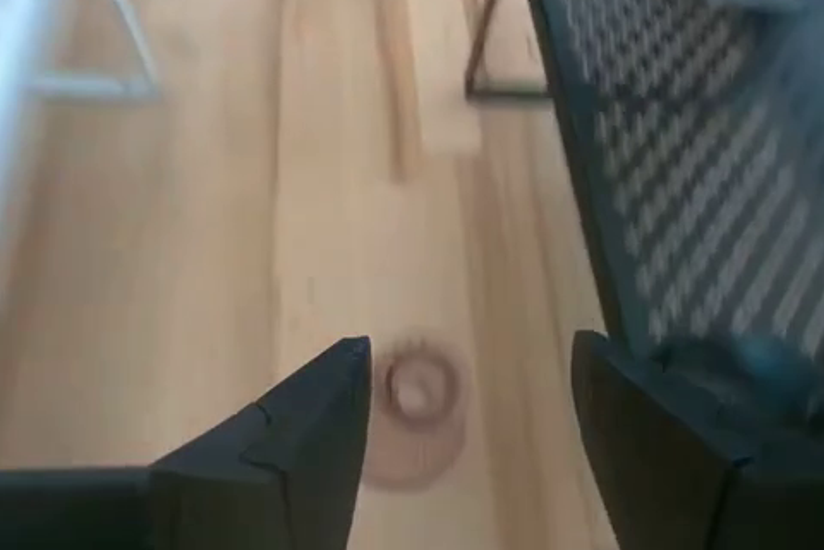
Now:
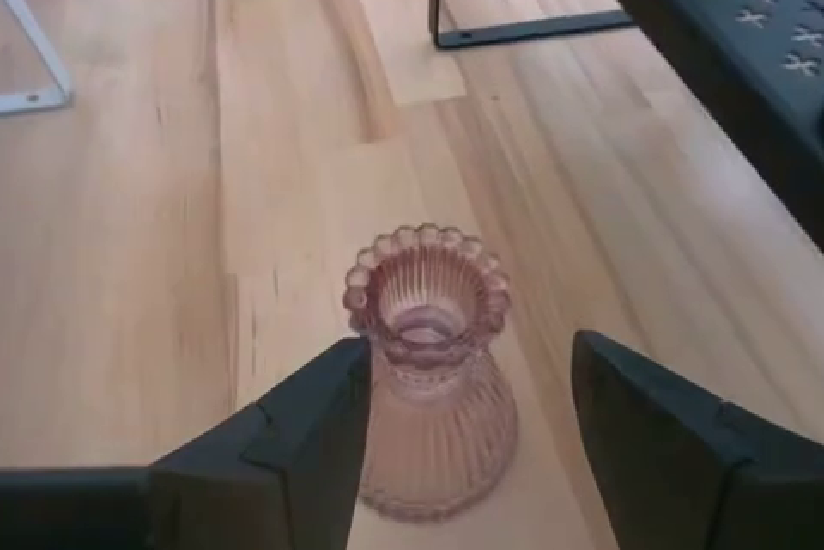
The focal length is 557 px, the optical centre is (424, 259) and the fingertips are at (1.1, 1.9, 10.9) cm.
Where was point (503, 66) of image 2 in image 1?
[518, 130]
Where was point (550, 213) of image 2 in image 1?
[522, 275]
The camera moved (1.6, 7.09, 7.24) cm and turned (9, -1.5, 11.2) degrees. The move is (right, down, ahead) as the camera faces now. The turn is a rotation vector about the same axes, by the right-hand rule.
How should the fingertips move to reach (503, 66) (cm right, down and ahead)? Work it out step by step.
Match in image 1: (518, 130)
Lens distortion: small
Corrected for the turn = (518, 130) rotated by (-9, 1.5, -11.2) degrees = (512, 202)
Parallax in y = 202 − 66 = 136 px
Pixels from centre = 202 − 259 = -57 px
Depth = (focal length × move down − pixels from centre × move ahead) ÷ parallax = (557 × 7.09 − (-57) × 7.24) ÷ 136 = (3949.13 − (-412.68)) ÷ 136 = 4361.81 ÷ 136 = 32.1 cm
Right of the camera = (x − centre x) × depth ÷ focal length = (503 − 424) × 32.1 ÷ 557 = 4.6 cm
Down from the camera = (y − centre y) × depth ÷ focal length = (66 − 259) × 32.1 ÷ 557 = -11.1 cm
Offset = (right, down, depth) − fingertips = (4.6, -11.1, 32.1) − (1.1, 1.9, 10.9) = (3.5, -13.0, 21.2) cm
Between the fingers? no
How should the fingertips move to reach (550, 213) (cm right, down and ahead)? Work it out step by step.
Match in image 1: (522, 275)
Lens distortion: small
Corrected for the turn = (522, 275) rotated by (-9, 1.5, -11.2) degrees = (548, 342)
Parallax in y = 342 − 213 = 129 px
Pixels from centre = 342 − 259 = 83 px
Depth = (focal length × move down − pixels from centre × move ahead) ÷ parallax = (557 × 7.09 − 83 × 7.24) ÷ 129 = (3949.13 − 600.92) ÷ 129 = 3348.21 ÷ 129 = 26.0 cm
Right of the camera = (x − centre x) × depth ÷ focal length = (550 − 424) × 26.0 ÷ 557 = 5.9 cm
Down from the camera = (y − centre y) × depth ÷ focal length = (213 − 259) × 26.0 ÷ 557 = -2.1 cm
Offset = (right, down, depth) − fingertips = (5.9, -2.1, 26.0) − (1.1, 1.9, 10.9) = (4.8, -4.0, 15.1) cm
Between the fingers? no
